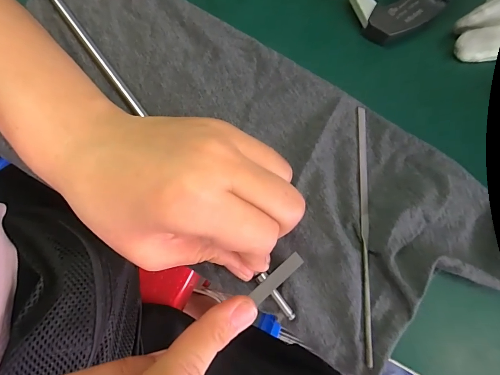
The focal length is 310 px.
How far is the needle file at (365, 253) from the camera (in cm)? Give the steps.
Endpoints: (360, 106), (367, 369)
True size ≈ 14.8 cm
Size in pixels = √((367 - 360)² + (369 - 106)²) = 263 px
Depth = focal length × true size / size in pixels = 310 × 14.8 / 263 = 17.4 cm
